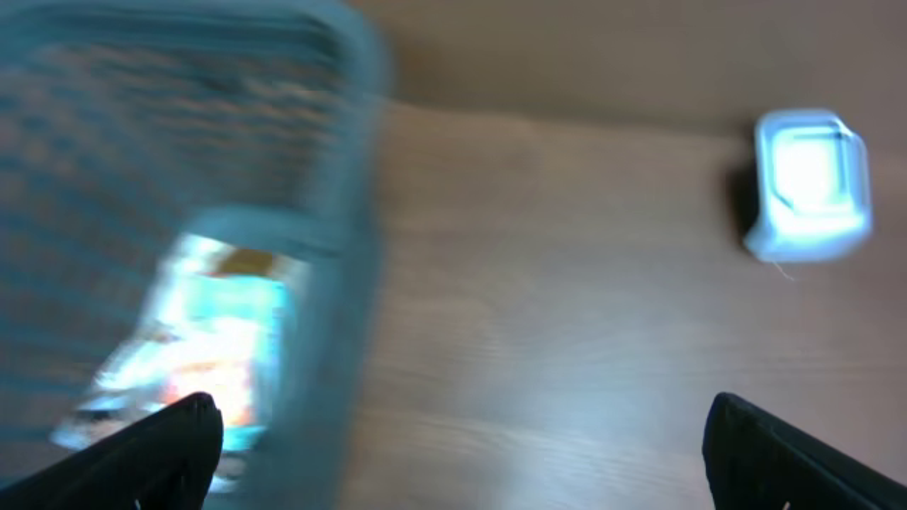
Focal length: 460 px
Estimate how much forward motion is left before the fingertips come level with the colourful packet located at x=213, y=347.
approximately 27.8 cm
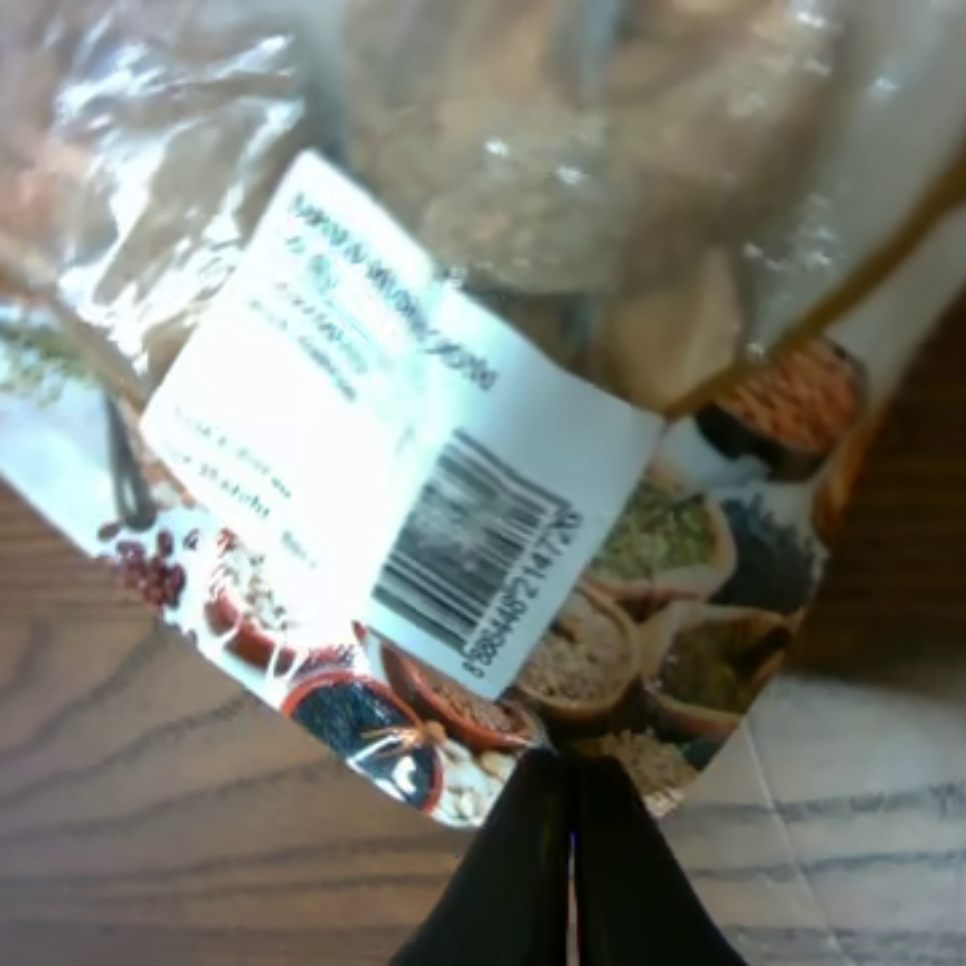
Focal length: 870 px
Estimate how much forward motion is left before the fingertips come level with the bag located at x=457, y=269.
approximately 0.6 cm
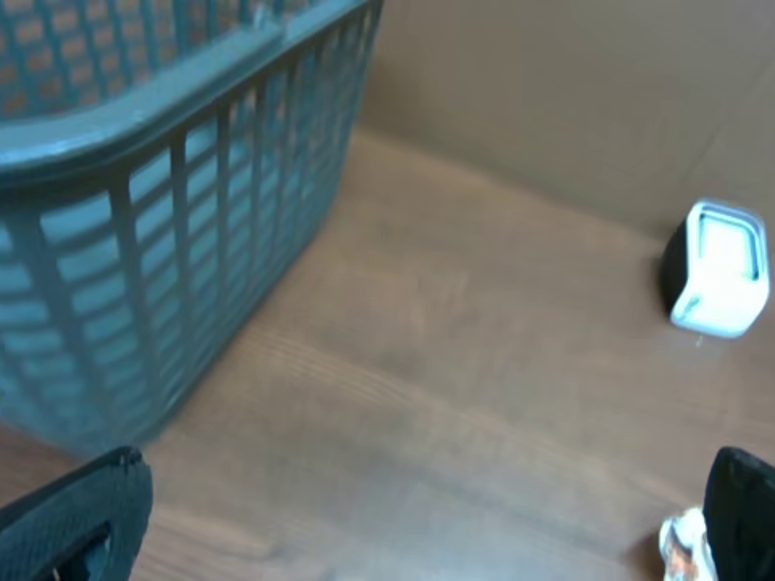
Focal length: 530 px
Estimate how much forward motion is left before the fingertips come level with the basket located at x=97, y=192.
approximately 11.7 cm
